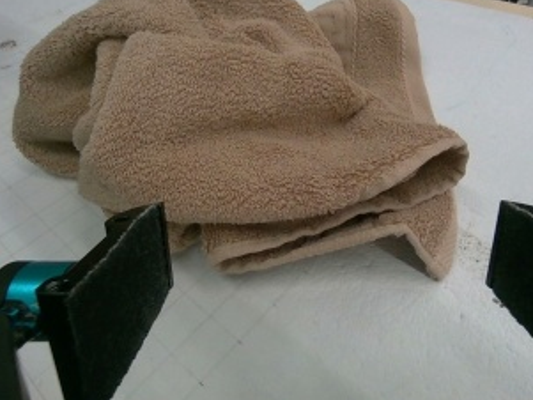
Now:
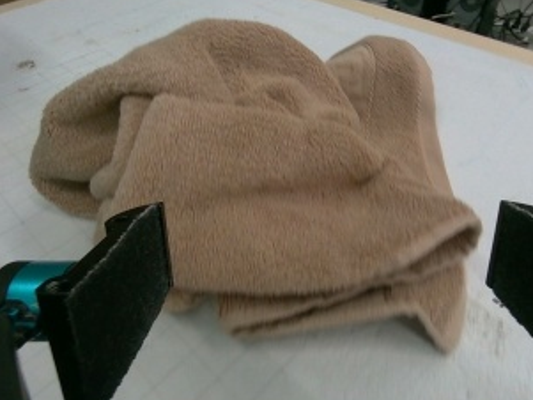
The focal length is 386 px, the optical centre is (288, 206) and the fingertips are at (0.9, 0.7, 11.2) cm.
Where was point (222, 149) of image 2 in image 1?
[200, 81]
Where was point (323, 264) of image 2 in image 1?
[307, 188]
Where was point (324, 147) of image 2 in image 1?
[305, 79]
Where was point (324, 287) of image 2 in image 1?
[310, 210]
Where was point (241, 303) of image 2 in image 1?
[228, 236]
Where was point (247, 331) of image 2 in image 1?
[236, 265]
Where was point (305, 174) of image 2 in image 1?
[286, 106]
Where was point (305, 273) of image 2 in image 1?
[290, 198]
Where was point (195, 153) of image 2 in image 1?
[173, 85]
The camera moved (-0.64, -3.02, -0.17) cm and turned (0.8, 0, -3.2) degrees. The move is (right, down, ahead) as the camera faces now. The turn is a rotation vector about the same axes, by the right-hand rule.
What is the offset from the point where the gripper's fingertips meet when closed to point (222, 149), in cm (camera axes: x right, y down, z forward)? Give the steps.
Same point in image 1: (200, 81)
Lens distortion: small
With the camera's turn undone = (200, 81) rotated by (-0.8, 0, 3.2) degrees = (207, 82)
Disparity in y = 82 - 149 = -67 px
Pixels from centre = 82 - 206 = -124 px
Depth = (focal length × move down - pixels from centre × move ahead) / disparity = (386 × (-3.02) - (-124) × (-0.17)) / (-67) = (-1165.72 - 21.08) / (-67) = -1186.8 / (-67) = 17.7 cm
Right of the camera = (x - centre x) × depth / focal length = (222 - 288) × 17.7 / 386 = -3.0 cm
Down from the camera = (y - centre y) × depth / focal length = (149 - 206) × 17.7 / 386 = -2.6 cm
Offset = (right, down, depth) - fingertips = (-3.0, -2.6, 17.7) - (0.9, 0.7, 11.2) = (-3.9, -3.3, 6.5) cm
Between the fingers? no
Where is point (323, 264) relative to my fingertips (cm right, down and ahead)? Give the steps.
Same point in image 1: (307, 188)
Lens distortion: small
With the camera's turn undone = (307, 188) rotated by (-0.8, 0, 3.2) degrees = (308, 194)
Disparity in y = 194 - 264 = -70 px
Pixels from centre = 194 - 206 = -12 px
Depth = (focal length × move down - pixels from centre × move ahead) / disparity = (386 × (-3.02) - (-12) × (-0.17)) / (-70) = (-1165.72 - 2.04) / (-70) = -1167.76 / (-70) = 16.7 cm
Right of the camera = (x - centre x) × depth / focal length = (323 - 288) × 16.7 / 386 = 1.5 cm
Down from the camera = (y - centre y) × depth / focal length = (264 - 206) × 16.7 / 386 = 2.5 cm
Offset = (right, down, depth) - fingertips = (1.5, 2.5, 16.7) - (0.9, 0.7, 11.2) = (0.6, 1.8, 5.5) cm
Between the fingers? no
